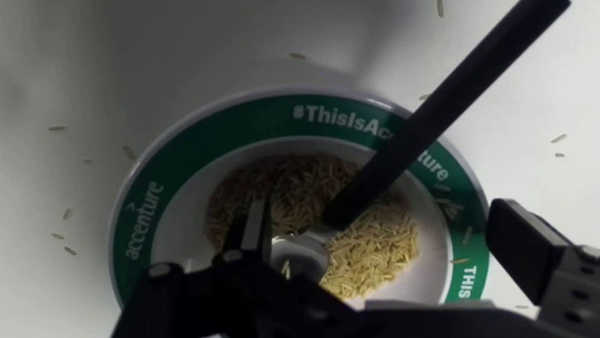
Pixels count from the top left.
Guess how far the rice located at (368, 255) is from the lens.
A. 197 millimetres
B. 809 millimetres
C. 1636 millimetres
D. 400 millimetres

A

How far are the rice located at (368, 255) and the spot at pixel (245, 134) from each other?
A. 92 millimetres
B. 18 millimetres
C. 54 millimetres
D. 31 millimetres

A

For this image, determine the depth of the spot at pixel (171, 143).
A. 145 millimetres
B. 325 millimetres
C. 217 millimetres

A

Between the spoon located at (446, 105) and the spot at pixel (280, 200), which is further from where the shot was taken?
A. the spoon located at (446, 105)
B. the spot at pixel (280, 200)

B

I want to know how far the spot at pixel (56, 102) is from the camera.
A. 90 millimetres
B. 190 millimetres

B

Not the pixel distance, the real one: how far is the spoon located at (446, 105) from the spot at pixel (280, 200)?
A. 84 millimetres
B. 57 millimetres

A

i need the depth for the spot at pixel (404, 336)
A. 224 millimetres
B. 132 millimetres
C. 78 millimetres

C

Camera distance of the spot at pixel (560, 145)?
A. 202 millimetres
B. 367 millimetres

A

